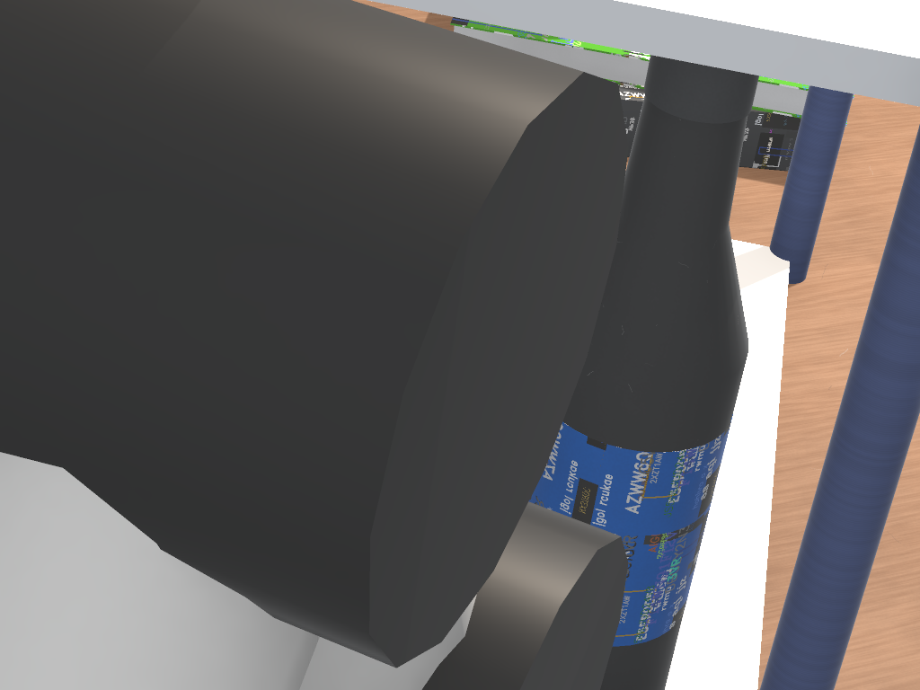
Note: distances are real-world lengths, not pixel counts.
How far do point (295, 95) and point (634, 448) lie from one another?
1.081 feet

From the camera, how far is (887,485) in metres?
0.516

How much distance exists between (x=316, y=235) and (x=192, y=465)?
0.114ft

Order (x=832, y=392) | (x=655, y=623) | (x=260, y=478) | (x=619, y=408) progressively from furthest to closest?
(x=832, y=392) > (x=655, y=623) > (x=619, y=408) > (x=260, y=478)

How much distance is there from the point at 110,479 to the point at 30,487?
0.014 m

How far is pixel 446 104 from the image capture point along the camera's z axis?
0.261m

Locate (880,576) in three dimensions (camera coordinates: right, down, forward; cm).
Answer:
(15.8, 8.7, 75.2)

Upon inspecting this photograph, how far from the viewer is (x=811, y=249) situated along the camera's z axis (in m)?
0.919

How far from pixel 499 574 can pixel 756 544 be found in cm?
36.7

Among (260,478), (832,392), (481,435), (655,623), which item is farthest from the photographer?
(832,392)

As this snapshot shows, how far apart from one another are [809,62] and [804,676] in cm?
17.8

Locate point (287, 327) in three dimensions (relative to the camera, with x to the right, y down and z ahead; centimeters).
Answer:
(-2.2, -0.2, 25.2)

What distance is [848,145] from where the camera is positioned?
105.4 centimetres

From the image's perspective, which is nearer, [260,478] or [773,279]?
[260,478]

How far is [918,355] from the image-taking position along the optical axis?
19.39 inches

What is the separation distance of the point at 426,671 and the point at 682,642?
1.076ft

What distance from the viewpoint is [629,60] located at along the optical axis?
998 millimetres

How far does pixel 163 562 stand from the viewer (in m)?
0.278

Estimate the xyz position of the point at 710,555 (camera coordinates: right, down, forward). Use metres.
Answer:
(0.091, 0.077, 0.730)

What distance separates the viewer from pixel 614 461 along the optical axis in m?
0.582

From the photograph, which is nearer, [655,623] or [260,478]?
[260,478]

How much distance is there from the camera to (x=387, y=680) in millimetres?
364

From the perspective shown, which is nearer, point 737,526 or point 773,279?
point 737,526
